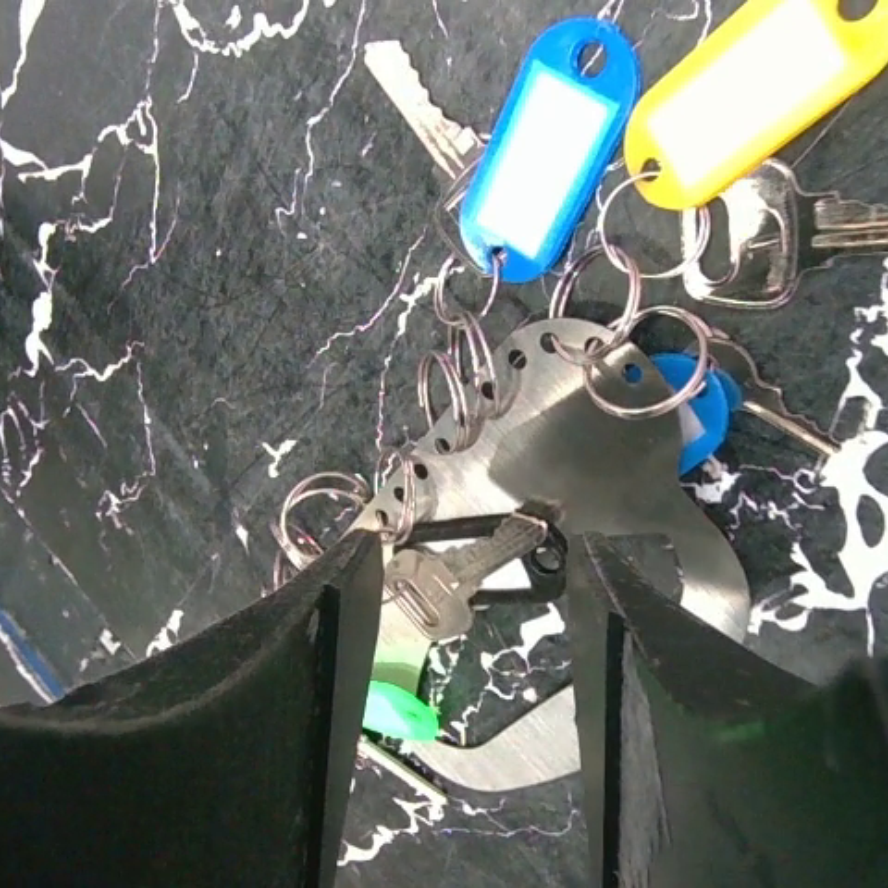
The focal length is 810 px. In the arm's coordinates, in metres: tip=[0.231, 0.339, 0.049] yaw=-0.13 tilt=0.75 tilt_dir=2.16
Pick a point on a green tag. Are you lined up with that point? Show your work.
Green tag: pixel (398, 716)
Going straight down, the gripper lands at: (540, 498)
Error right in the image: about -0.041 m
Error up in the image: about -0.071 m
Image right, in the arm's axes = (cos(yaw), sin(yaw)) = (cos(-0.13), sin(-0.13)) = (0.992, -0.130)
Image up, in the arm's axes = (-sin(yaw), cos(yaw)) = (0.130, 0.992)
Move = error right * image right + error up * image up = -0.041 * (0.992, -0.130) + (-0.071) * (0.130, 0.992) = (-0.050, -0.065) m
Goal = tip + move = (0.231, 0.339) + (-0.050, -0.065) = (0.181, 0.274) m
Length of the move = sqrt((-0.050)^2 + (-0.065)^2) = 0.082 m
Lined up (within 0.02 m)? 0.082 >= 0.02, so no
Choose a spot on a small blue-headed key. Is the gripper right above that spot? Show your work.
Small blue-headed key: pixel (567, 102)
Going straight down, the gripper lands at: (540, 498)
Error right in the image: about 0.006 m
Error up in the image: about 0.077 m
Image right, in the arm's axes = (cos(yaw), sin(yaw)) = (cos(-0.13), sin(-0.13)) = (0.992, -0.130)
Image up, in the arm's axes = (-sin(yaw), cos(yaw)) = (0.130, 0.992)
Move = error right * image right + error up * image up = 0.006 * (0.992, -0.130) + 0.077 * (0.130, 0.992) = (0.016, 0.076) m
Goal = tip + move = (0.231, 0.339) + (0.016, 0.076) = (0.247, 0.415) m
Length of the move = sqrt(0.016^2 + 0.076^2) = 0.078 m
Lined up (within 0.02 m)? 0.078 >= 0.02, so no
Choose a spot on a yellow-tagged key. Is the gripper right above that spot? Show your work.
Yellow-tagged key: pixel (785, 60)
Going straight down, the gripper lands at: (540, 498)
Error right in the image: about 0.043 m
Error up in the image: about 0.082 m
Image right, in the arm's axes = (cos(yaw), sin(yaw)) = (cos(-0.13), sin(-0.13)) = (0.992, -0.130)
Image up, in the arm's axes = (-sin(yaw), cos(yaw)) = (0.130, 0.992)
Move = error right * image right + error up * image up = 0.043 * (0.992, -0.130) + 0.082 * (0.130, 0.992) = (0.053, 0.076) m
Goal = tip + move = (0.231, 0.339) + (0.053, 0.076) = (0.284, 0.415) m
Length of the move = sqrt(0.053^2 + 0.076^2) = 0.093 m
Lined up (within 0.02 m)? 0.093 >= 0.02, so no
